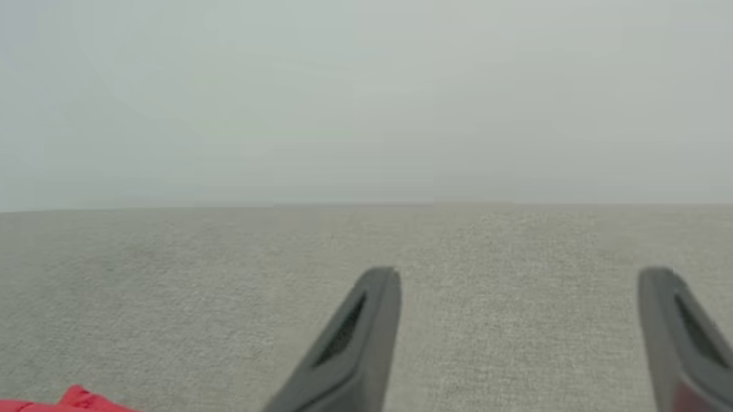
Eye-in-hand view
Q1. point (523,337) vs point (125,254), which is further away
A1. My answer is point (125,254).

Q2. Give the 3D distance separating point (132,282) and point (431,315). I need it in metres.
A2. Roughly 0.234 meters in a straight line.

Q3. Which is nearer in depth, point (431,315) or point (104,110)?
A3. Point (431,315) is nearer.

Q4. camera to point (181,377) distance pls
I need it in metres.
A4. Somewhere near 0.375 meters.

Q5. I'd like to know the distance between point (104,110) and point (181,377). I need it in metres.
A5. Straight line: 0.531 meters.

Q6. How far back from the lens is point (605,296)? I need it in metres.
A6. Its depth is about 0.361 meters.

